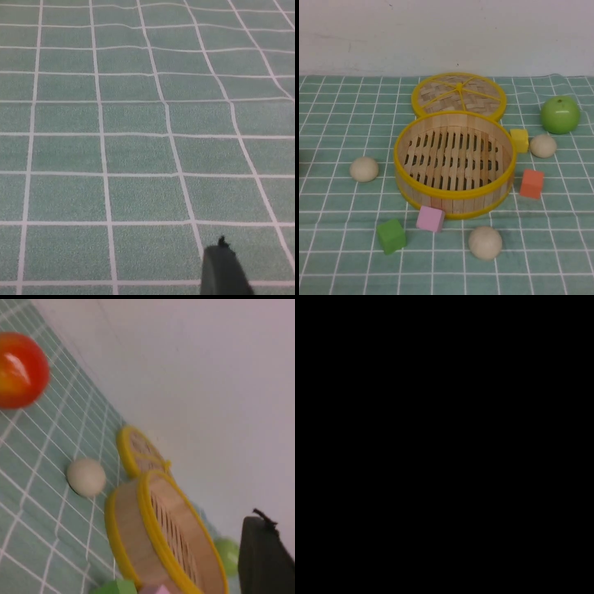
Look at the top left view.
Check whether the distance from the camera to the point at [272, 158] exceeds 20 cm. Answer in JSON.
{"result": true}
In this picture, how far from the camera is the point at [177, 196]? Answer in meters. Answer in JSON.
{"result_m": 0.286}
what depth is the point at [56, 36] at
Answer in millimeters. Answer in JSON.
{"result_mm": 414}
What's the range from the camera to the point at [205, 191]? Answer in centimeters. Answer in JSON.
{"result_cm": 29.1}
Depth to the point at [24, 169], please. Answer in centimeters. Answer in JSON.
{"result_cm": 29.1}
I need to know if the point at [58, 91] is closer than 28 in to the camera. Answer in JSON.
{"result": true}
